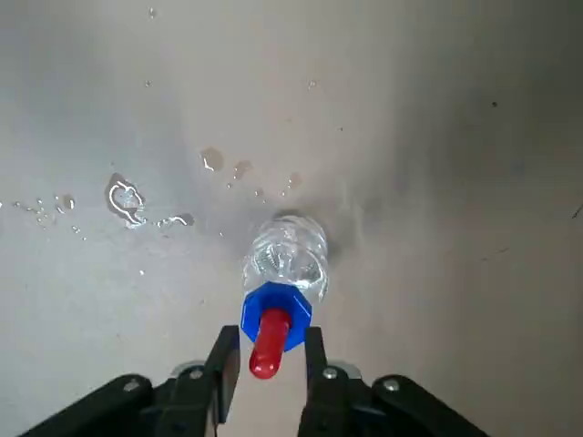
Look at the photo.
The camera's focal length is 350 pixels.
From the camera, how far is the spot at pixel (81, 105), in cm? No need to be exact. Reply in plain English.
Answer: The spot at pixel (81, 105) appears at a camera distance of 26 centimeters.
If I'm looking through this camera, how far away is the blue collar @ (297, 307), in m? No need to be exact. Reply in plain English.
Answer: The blue collar @ (297, 307) is at a depth of 0.17 meters.
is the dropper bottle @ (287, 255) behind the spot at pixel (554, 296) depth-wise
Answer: No
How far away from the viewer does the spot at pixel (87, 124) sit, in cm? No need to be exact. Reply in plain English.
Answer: The spot at pixel (87, 124) sits 26 centimeters from the camera.
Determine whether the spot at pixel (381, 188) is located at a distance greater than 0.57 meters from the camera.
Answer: No
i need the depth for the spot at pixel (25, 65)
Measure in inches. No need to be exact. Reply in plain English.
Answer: The spot at pixel (25, 65) sits 10 inches from the camera.
